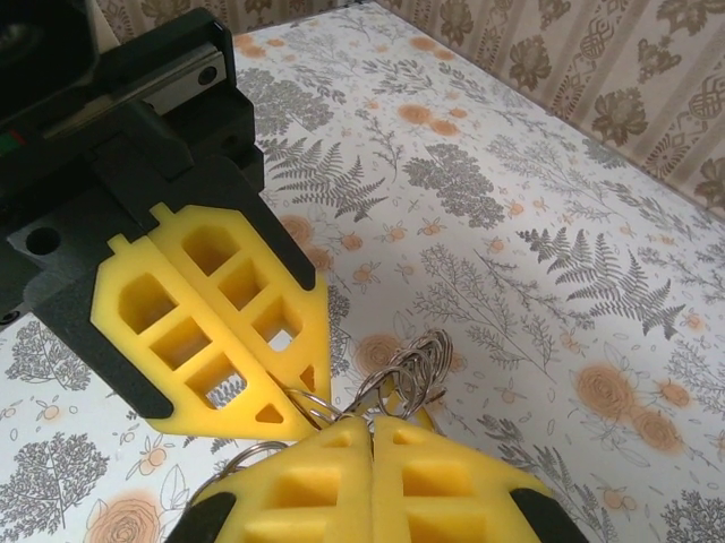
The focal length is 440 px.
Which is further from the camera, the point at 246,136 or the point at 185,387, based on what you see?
the point at 246,136

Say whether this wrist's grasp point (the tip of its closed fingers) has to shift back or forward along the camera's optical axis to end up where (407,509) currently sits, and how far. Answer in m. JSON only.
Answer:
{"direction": "back", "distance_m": 0.035}

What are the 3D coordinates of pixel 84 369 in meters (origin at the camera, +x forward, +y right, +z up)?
(0.313, -0.201, -0.070)

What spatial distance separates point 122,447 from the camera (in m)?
0.285

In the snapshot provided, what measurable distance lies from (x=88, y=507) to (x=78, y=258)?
24.8cm

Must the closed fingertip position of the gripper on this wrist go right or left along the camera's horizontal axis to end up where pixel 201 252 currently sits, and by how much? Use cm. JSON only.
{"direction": "left", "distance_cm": 4.2}

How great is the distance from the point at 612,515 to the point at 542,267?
0.666 feet

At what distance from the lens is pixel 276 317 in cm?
11.5

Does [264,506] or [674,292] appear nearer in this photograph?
[264,506]

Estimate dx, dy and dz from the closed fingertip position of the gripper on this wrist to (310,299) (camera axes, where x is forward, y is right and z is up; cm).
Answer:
(1.9, -1.5, 2.8)

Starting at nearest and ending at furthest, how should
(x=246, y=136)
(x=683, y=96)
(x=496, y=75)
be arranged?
(x=246, y=136)
(x=683, y=96)
(x=496, y=75)

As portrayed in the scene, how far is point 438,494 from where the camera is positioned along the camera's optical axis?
73 millimetres

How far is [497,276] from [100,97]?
13.53 inches

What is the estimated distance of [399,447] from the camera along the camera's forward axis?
76 millimetres

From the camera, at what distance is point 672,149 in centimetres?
50.5

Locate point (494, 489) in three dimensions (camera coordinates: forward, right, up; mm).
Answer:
(62, 18, -31)

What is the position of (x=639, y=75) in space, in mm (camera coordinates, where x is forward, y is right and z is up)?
(497, 311, 223)

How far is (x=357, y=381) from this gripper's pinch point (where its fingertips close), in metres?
0.237

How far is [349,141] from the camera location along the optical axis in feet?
1.618

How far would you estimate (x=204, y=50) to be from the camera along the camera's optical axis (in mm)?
121

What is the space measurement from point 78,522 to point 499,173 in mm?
464

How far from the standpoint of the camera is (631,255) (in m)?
0.426

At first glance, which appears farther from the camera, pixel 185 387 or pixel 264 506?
pixel 185 387

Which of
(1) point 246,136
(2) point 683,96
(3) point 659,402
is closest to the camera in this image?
(1) point 246,136

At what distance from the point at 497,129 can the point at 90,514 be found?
1.731 ft

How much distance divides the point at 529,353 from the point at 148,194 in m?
0.320

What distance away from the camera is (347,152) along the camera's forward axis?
1.585 ft
